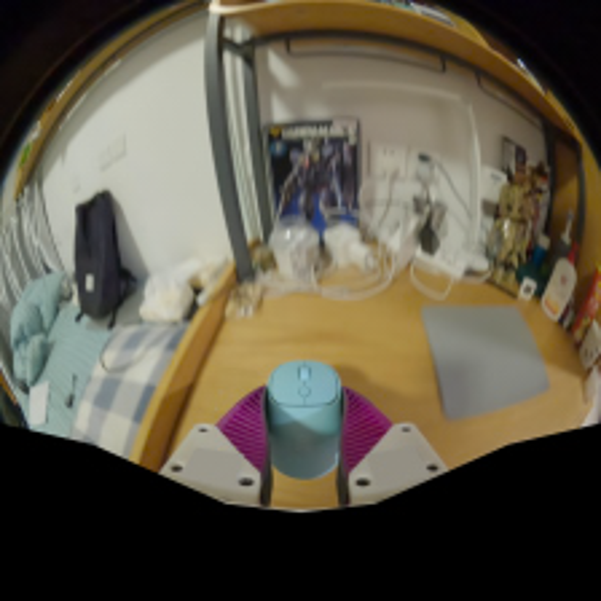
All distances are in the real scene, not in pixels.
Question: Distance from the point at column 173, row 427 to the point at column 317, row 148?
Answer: 21.1 in.

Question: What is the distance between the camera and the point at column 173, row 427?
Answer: 9.5 in.

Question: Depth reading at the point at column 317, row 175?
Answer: 17.2 in.

